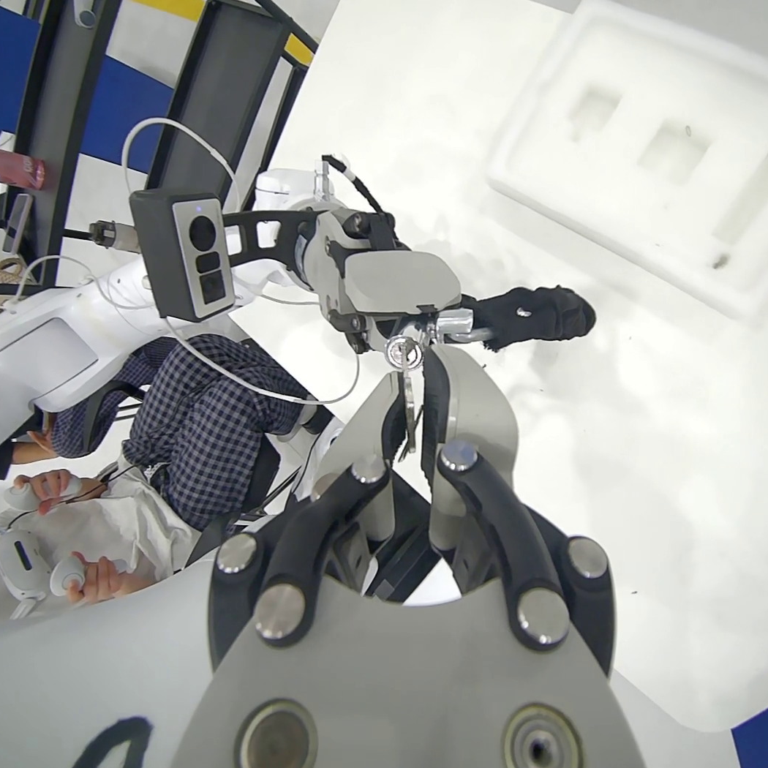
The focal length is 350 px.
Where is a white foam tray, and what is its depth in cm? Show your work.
Position in the image: (704, 162)
Opposite edges: (623, 255), (737, 47)
Apparent span = √((737 - 623)² + (255 - 47)²) = 237 px
True span ≈ 21.6 cm
Distance from the camera = focal length · true span / apparent span = 350 · 21.6 / 237 = 31.9 cm
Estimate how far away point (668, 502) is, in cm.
38.2
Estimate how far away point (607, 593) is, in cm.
6.2
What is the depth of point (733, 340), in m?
0.340
